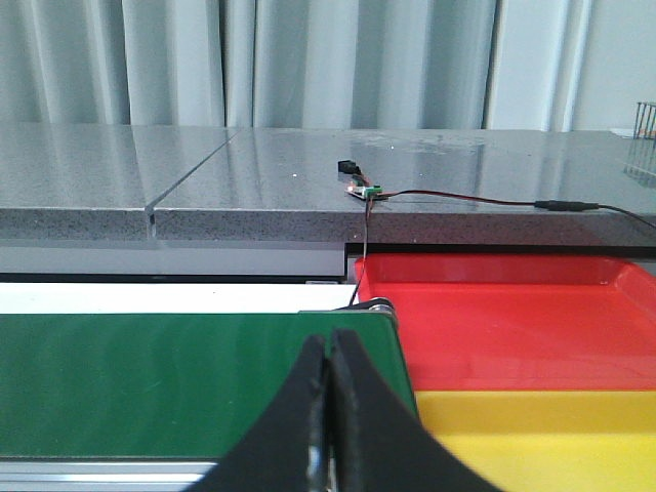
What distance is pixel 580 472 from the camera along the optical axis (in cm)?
34.1

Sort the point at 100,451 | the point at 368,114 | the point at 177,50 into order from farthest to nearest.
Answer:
1. the point at 368,114
2. the point at 177,50
3. the point at 100,451

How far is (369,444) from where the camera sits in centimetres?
7.0

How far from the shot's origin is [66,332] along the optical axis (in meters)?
0.375

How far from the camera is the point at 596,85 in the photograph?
45.51 inches

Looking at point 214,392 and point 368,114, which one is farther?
point 368,114

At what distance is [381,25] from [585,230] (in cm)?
75.3

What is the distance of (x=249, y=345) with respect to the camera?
0.360m

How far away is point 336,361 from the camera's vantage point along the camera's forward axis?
97 mm

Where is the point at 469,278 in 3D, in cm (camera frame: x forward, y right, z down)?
(60.5, 17.3, 5.3)

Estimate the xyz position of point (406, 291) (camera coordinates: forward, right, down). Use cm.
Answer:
(59.0, 9.5, 6.7)

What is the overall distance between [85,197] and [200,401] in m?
0.398

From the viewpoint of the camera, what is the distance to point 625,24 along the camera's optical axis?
1108 mm

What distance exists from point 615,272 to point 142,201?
1.847ft

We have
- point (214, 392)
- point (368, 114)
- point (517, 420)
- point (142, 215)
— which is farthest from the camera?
point (368, 114)

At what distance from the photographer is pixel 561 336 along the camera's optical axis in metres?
0.504

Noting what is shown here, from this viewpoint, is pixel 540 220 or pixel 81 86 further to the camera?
pixel 81 86

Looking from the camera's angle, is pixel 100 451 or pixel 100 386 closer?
pixel 100 451

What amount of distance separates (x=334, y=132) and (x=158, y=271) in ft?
1.979

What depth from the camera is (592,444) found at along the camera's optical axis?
0.364 m

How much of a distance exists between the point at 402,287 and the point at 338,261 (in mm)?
82

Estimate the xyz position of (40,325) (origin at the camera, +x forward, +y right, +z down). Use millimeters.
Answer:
(384, -215, 69)

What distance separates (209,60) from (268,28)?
148 mm
